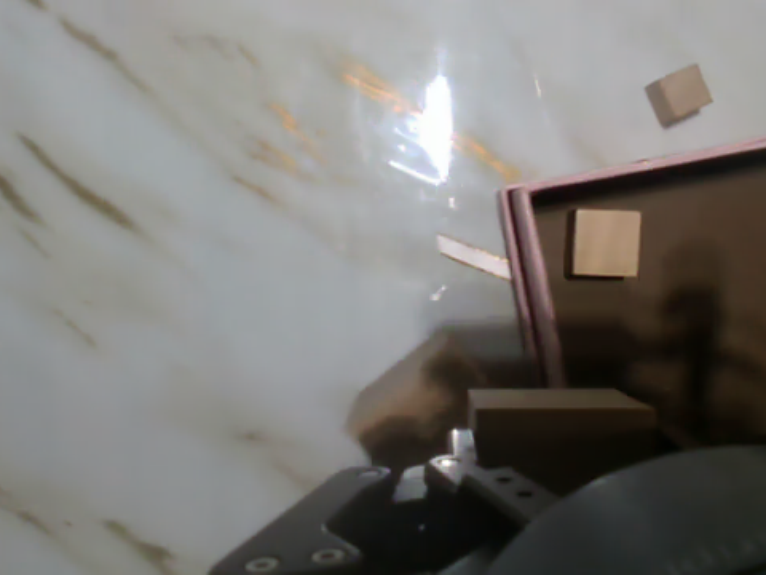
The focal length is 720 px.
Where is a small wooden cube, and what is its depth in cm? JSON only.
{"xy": [679, 93], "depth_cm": 33.3}
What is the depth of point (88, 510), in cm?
37.3
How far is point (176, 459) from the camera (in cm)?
37.1
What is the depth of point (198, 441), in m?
0.371
